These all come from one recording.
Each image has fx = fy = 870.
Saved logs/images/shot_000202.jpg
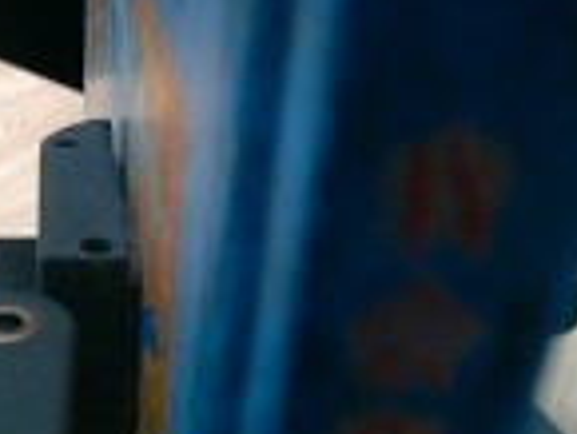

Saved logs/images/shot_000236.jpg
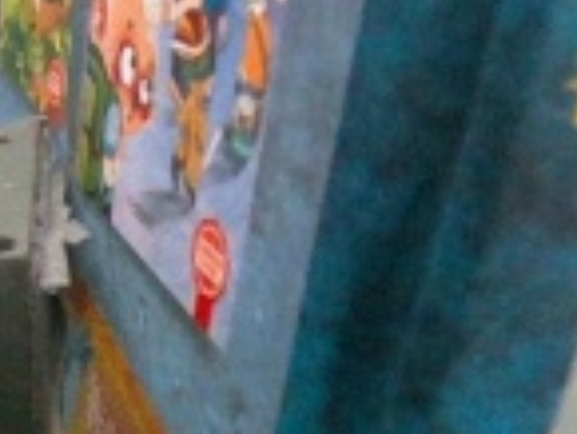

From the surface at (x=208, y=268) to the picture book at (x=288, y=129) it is 15 mm.
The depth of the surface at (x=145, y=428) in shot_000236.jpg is 76 mm.
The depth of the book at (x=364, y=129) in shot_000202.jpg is 40 mm.
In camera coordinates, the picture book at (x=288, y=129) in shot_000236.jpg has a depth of 54 mm.
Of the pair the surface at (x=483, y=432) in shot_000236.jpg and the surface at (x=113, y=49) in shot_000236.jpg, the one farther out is the surface at (x=113, y=49) in shot_000236.jpg.
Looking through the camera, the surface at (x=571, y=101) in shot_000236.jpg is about 47 mm away.
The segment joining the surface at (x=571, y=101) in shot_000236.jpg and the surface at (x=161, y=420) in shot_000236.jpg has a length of 42 mm.
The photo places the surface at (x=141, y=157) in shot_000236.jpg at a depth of 75 mm.
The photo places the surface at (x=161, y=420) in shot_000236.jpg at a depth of 73 mm.
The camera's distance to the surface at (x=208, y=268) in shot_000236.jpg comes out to 64 mm.
